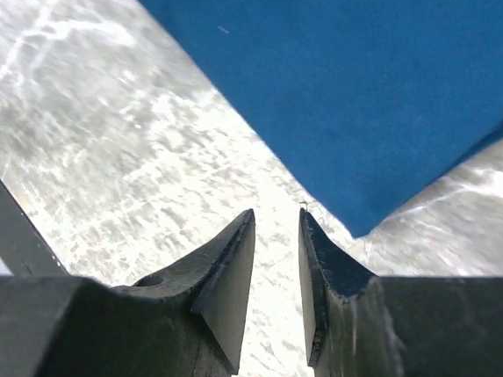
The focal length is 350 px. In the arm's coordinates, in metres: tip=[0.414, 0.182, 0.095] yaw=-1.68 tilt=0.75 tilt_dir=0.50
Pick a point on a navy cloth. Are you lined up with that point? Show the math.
Navy cloth: at (375, 76)
Spot straight below the gripper: (341, 173)
Offset right in the picture ≈ 0.017 m
Offset up in the picture ≈ 0.059 m
Picture right, in the arm's axes = (cos(yaw), sin(yaw)) = (cos(-1.68), sin(-1.68)) = (-0.109, -0.994)
Picture up, in the arm's axes = (-sin(yaw), cos(yaw)) = (0.994, -0.109)
Move = offset right × picture right + offset up × picture up = 0.017 × (-0.109, -0.994) + 0.059 × (0.994, -0.109) = (0.057, -0.023) m
New position = tip + move = (0.414, 0.182) + (0.057, -0.023) = (0.471, 0.159) m
Distance to move = √(0.057² + (-0.023)²) = 0.061 m
Lined up (within 0.02 m)? 0.061 ≥ 0.02, so no
